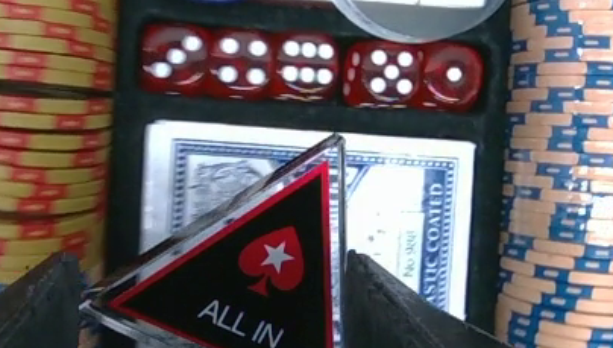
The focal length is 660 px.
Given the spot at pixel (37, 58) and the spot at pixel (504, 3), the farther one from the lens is the spot at pixel (504, 3).
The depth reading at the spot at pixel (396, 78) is 0.186 m.
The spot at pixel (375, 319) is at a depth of 0.114 m.
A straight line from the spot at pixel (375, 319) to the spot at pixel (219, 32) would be 0.093 m long.
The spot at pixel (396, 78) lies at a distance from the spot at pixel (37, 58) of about 0.096 m.
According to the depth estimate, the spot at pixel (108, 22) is 0.156 m from the camera.
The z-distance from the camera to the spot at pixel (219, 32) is 0.173 m.
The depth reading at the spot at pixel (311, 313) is 0.149 m.
